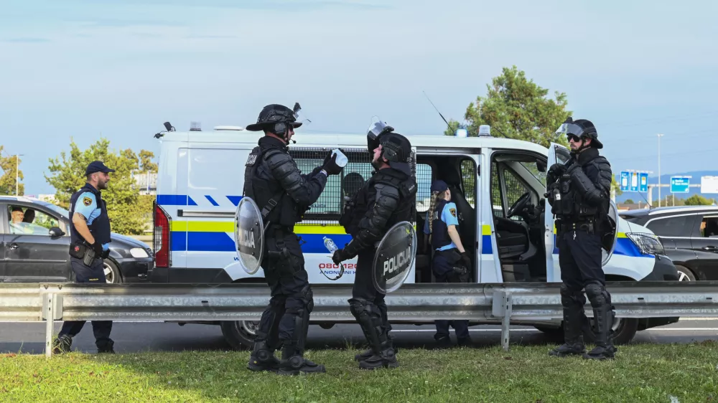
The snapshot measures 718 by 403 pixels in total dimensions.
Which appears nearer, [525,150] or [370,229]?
[370,229]

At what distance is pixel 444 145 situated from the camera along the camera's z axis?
8.48 metres

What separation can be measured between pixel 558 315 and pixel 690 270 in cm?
652

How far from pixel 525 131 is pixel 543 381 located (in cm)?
2664

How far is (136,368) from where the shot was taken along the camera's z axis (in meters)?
6.59

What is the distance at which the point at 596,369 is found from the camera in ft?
21.9

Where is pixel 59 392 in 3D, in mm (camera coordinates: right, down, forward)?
(-2088, 1333, 5672)

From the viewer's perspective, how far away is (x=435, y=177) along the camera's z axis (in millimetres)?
9078

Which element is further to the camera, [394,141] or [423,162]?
[423,162]

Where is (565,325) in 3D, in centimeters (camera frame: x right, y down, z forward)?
(188, 113, 740)

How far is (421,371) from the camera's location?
6.55m

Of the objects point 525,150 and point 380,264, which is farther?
point 525,150

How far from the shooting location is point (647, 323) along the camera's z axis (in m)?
8.94

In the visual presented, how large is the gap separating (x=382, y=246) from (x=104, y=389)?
232cm

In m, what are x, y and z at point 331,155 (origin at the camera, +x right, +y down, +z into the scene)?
(-0.22, -0.36, 6.45)

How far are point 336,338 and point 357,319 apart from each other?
10.6 feet

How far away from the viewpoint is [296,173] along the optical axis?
629 cm

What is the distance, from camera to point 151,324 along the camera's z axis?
35.9 ft

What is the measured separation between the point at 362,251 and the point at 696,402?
269 cm

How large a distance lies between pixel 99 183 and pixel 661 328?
7455 mm

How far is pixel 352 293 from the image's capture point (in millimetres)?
6742
